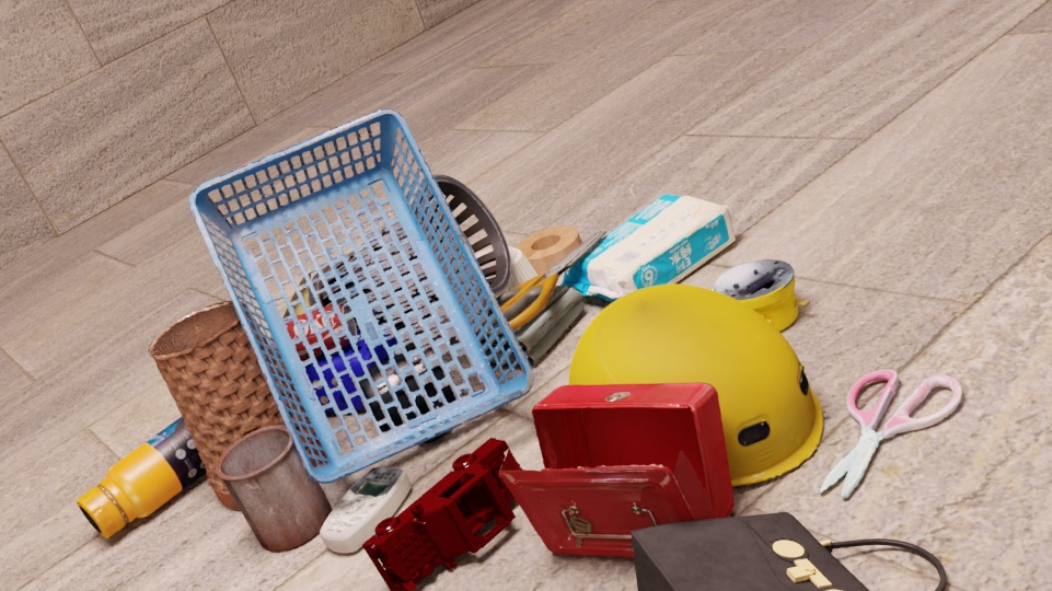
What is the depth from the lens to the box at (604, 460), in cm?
85.6
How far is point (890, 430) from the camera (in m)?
0.842
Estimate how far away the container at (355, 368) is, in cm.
126.0
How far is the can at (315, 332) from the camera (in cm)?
122.5
